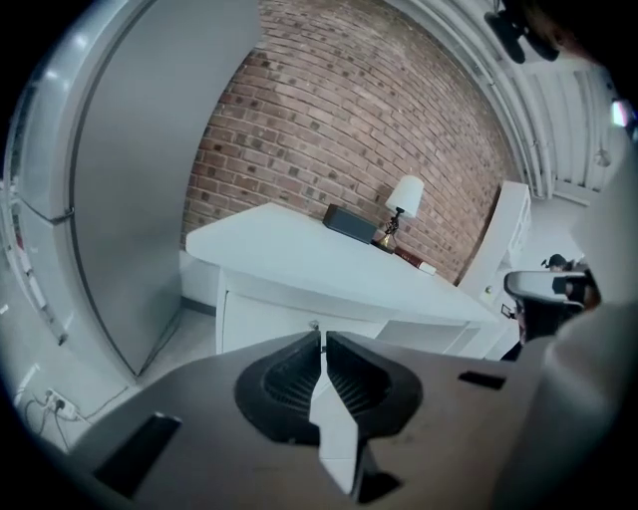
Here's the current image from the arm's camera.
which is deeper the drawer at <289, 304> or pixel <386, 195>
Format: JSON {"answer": "pixel <386, 195>"}
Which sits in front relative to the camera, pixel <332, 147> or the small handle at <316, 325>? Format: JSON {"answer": "small handle at <316, 325>"}
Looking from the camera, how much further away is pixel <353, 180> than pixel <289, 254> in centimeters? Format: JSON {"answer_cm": 47.5}
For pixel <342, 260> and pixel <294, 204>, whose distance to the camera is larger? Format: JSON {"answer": "pixel <294, 204>"}
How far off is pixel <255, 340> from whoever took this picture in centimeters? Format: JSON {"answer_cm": 23.9}
